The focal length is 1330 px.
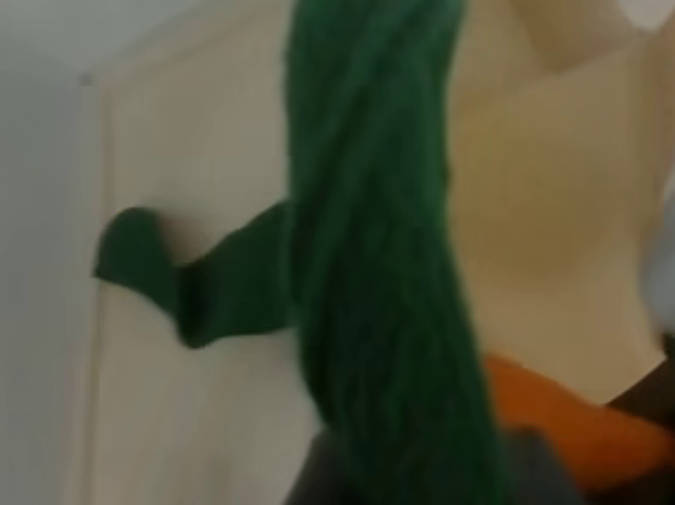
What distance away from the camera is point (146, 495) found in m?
0.469

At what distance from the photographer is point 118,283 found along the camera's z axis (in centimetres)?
48.7

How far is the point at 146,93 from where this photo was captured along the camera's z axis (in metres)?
0.510

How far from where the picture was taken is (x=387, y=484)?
9.7cm

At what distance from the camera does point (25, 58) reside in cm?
52.0

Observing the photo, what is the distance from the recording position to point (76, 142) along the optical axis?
514 mm

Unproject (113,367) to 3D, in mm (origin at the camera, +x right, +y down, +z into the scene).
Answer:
(-81, 41, 492)

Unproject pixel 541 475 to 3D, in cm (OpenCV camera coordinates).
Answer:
(1.7, 1.8, 10.9)

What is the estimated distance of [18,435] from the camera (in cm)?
49.0

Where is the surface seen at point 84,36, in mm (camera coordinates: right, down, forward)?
(-98, -84, 524)

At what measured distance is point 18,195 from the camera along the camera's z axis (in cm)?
50.9

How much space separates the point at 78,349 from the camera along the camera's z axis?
49.8 cm
